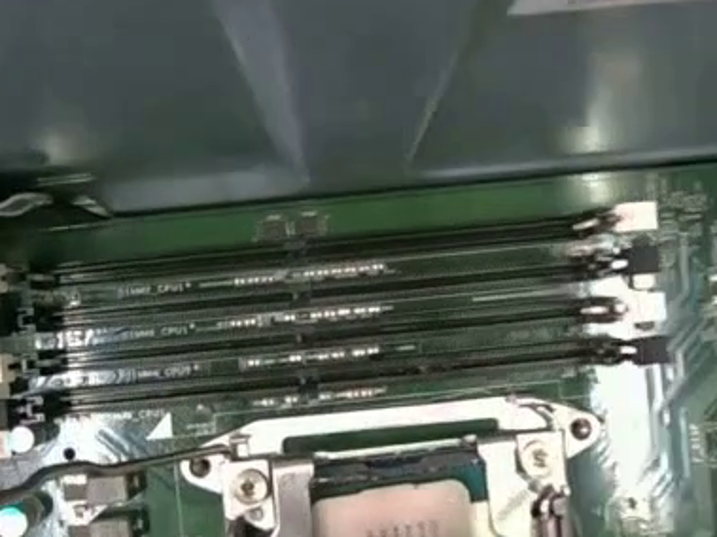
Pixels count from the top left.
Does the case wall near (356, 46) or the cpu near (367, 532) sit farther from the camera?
The cpu

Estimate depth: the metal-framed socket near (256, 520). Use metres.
0.179 metres

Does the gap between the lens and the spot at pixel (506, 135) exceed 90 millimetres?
Yes

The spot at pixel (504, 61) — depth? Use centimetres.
10.4 centimetres

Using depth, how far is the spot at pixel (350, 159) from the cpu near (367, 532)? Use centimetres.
8.6 centimetres

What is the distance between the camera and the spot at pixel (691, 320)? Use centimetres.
18.7 centimetres

